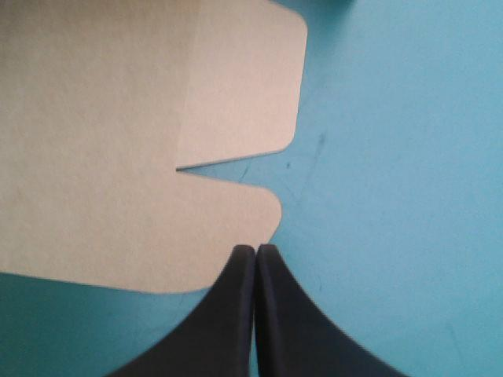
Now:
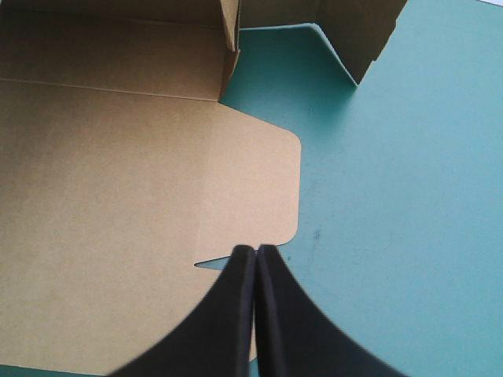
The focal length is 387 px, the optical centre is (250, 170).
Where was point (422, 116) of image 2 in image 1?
out of view
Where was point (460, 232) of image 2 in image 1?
[493, 140]
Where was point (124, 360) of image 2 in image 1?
[99, 266]
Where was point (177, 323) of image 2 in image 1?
[156, 231]
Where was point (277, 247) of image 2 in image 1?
[273, 151]
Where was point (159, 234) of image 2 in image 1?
[136, 133]
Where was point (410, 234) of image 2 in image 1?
[432, 141]
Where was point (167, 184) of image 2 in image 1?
[145, 75]
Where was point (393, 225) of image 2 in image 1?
[413, 129]
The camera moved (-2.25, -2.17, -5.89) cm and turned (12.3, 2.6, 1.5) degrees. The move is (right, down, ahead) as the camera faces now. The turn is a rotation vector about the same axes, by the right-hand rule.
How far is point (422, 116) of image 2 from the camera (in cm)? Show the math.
Match in image 1: out of view, so can't triangulate
Estimated depth ≈ 44.8 cm
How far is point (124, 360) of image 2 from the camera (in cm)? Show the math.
Match in image 1: (99, 266)
Lens distortion: small
Corrected for the turn = (99, 266) rotated by (-12.3, -2.6, -1.5) degrees = (69, 369)
Disparity in x = 69 - 124 = -55 px
Pixels from centre = 69 - 250 = -181 px
Depth = (focal length · move right - pixels from centre · move ahead) / disparity = (387 · (-2.25) - (-181) · (-5.89)) / (-55) = (-870.75 - 1066.09) / (-55) = -1936.84 / (-55) = 35.2 cm
